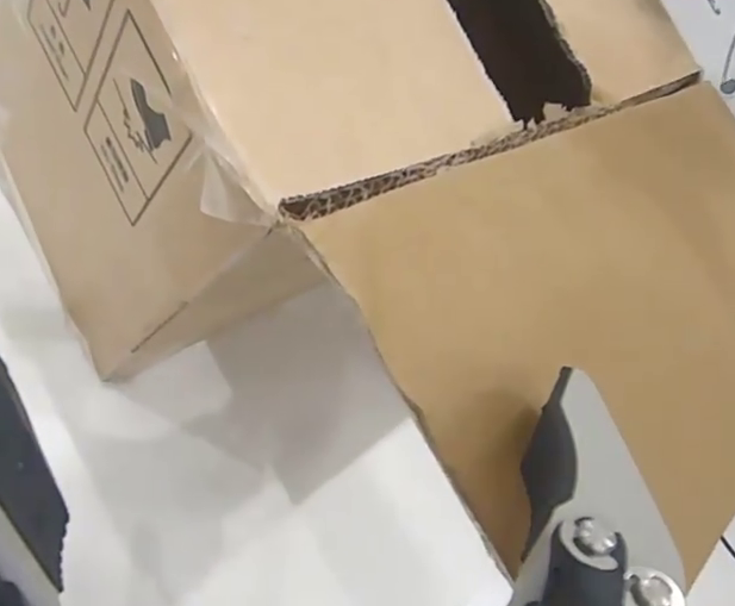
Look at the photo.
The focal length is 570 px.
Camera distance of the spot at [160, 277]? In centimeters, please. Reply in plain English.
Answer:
Somewhere near 16.3 cm.
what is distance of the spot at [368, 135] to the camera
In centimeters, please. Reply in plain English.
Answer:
That's 15.2 cm.
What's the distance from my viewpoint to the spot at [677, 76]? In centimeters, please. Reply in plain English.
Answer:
I'd say 30.2 cm.
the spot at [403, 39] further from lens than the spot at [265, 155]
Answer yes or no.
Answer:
yes
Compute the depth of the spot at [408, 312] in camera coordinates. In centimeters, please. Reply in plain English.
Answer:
Estimated at 13.7 cm.
